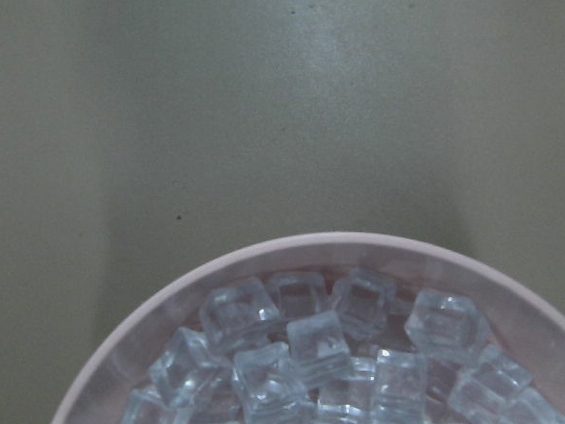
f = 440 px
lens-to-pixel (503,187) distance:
9.4 inches
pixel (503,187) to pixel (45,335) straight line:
10.3 inches
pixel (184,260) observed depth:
9.6 inches
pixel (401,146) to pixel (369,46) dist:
2.3 inches
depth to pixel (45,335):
9.6 inches
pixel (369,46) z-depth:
9.8 inches
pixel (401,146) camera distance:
9.6 inches
